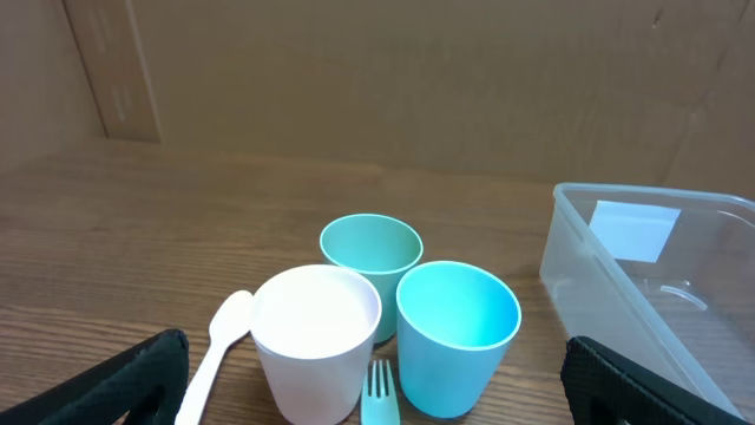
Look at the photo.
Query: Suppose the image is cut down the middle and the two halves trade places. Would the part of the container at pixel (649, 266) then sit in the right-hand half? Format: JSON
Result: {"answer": "no"}
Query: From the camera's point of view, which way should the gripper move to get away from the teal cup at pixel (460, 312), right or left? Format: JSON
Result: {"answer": "left"}
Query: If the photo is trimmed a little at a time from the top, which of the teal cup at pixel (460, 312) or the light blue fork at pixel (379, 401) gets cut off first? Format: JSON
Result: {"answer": "the teal cup"}
